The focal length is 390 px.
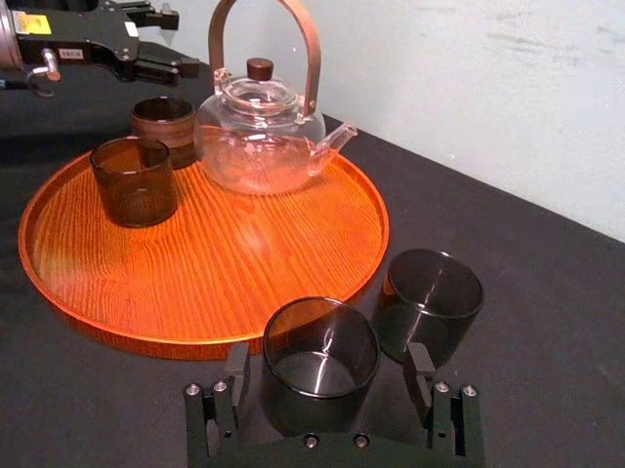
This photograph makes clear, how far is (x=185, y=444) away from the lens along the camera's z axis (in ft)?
0.71

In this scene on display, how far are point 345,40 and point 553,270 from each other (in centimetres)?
40.0

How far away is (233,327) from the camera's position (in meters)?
0.28

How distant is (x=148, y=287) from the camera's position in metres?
0.30

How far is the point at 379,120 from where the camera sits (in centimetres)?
56.0

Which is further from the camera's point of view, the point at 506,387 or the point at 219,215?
the point at 219,215

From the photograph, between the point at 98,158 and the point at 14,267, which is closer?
the point at 14,267

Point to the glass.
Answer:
(321,342)

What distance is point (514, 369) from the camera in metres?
0.28

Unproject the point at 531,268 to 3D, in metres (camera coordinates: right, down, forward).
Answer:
(0.208, 0.027, 0.366)

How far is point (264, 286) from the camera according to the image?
30.9cm

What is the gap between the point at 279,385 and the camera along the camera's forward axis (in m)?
0.20

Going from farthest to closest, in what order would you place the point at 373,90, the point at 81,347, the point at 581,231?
the point at 373,90 → the point at 581,231 → the point at 81,347

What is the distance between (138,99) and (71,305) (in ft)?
1.33

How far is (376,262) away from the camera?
1.079ft

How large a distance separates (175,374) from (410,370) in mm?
160

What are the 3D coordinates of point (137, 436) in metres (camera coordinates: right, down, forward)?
(-0.102, 0.113, 0.219)

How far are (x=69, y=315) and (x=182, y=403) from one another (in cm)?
9.8
